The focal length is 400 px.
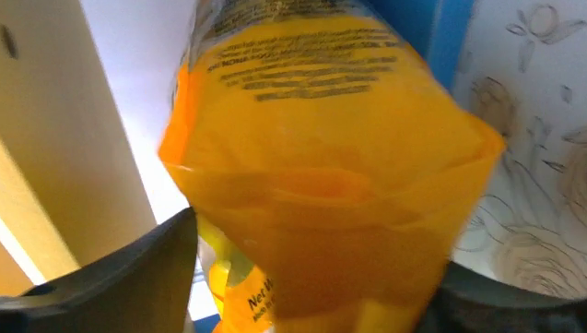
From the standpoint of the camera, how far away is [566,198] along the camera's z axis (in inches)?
4.11

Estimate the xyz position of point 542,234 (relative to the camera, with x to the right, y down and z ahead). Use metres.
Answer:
(0.070, 0.019, 0.114)

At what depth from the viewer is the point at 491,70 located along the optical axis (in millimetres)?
117

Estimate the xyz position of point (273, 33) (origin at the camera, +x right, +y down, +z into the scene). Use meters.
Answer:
(-0.005, -0.034, 0.100)

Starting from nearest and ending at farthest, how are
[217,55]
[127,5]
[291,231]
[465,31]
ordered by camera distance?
[291,231]
[217,55]
[465,31]
[127,5]

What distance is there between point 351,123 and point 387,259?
2.8cm

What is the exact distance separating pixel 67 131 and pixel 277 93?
105 millimetres

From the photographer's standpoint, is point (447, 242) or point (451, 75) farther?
point (451, 75)

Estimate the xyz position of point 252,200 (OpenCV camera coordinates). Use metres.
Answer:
(-0.008, 0.007, 0.078)

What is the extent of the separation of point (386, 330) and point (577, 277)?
0.187 ft

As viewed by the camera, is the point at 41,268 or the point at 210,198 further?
the point at 41,268

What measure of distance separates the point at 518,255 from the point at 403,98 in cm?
7.6

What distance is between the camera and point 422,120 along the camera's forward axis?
0.08m

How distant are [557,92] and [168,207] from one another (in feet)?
2.26

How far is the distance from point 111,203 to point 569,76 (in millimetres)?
190

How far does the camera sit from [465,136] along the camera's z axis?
0.08 m

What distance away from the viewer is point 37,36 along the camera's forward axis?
13.9 cm

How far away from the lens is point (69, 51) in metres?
0.18

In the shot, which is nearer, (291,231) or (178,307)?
(291,231)

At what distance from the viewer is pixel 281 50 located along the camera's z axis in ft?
0.31

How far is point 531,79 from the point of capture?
0.10 meters

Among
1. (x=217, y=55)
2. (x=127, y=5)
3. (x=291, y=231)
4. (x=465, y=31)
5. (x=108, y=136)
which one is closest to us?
(x=291, y=231)

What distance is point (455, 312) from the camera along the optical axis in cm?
6.2
